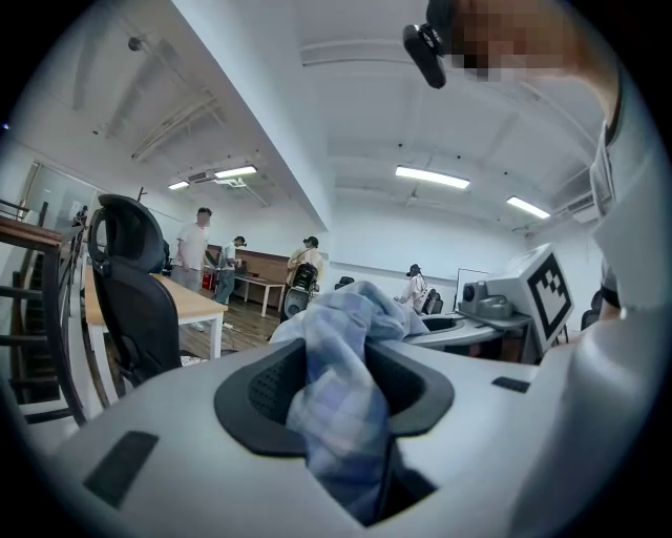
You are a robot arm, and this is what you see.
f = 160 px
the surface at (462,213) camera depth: 3.0 m.
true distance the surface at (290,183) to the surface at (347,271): 2.2 m.
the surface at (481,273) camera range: 2.7 m.
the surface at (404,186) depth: 2.9 m.
